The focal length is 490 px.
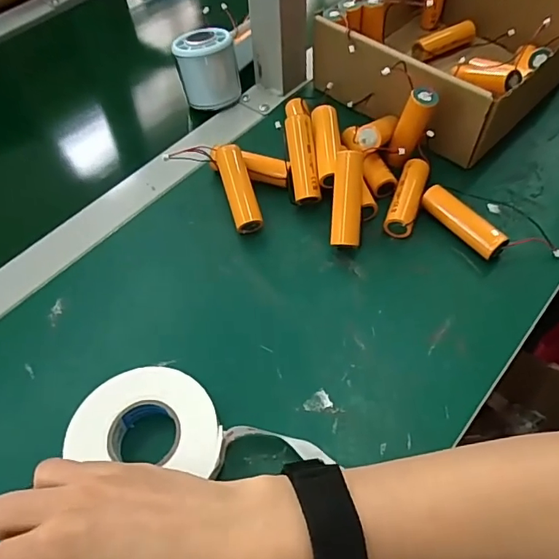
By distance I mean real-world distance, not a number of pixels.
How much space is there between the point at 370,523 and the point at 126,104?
739mm

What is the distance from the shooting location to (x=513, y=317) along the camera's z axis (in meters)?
0.349

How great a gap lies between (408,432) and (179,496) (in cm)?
15.5

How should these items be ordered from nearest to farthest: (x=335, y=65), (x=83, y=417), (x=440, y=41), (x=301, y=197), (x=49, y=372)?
(x=83, y=417) < (x=49, y=372) < (x=301, y=197) < (x=335, y=65) < (x=440, y=41)

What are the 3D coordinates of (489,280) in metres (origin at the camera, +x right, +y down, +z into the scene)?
(0.157, 0.001, 0.368)

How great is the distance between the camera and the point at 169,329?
35.7 cm

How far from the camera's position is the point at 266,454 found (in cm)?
30.4

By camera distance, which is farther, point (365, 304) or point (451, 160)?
point (451, 160)

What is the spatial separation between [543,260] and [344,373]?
180 millimetres

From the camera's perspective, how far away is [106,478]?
0.717 ft

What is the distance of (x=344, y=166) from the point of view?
0.377 meters

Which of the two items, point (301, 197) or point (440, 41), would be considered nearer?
point (301, 197)

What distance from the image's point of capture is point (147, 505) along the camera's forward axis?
20.7 cm

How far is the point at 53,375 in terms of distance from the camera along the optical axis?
13.39 inches

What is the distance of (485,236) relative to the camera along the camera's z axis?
370 millimetres

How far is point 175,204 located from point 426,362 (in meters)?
0.242

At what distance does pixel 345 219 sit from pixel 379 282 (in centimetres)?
5.5

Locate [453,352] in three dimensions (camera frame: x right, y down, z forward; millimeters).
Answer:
(119, 50, 338)

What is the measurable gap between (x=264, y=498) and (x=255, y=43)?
410mm

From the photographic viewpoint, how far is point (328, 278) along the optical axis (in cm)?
37.6

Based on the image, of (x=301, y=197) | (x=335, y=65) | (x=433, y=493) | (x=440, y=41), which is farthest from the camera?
(x=440, y=41)

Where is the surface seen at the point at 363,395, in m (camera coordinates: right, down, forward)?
(0.055, 0.076, 0.323)

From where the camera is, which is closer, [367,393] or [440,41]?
[367,393]
